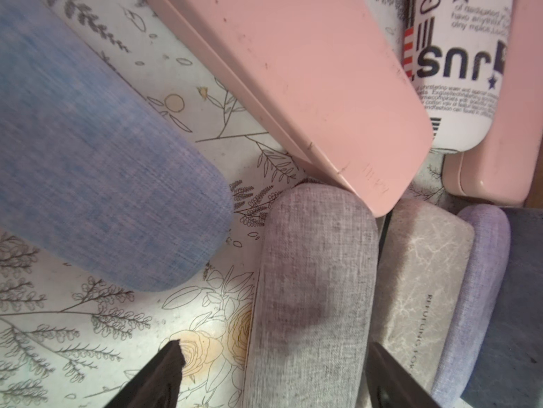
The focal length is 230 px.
Euclidean distance, fingertips → the pink case at (301, 57)? Tell me briefly. The gap from the gripper tips to the pink case at (301, 57) is around 0.118 metres.
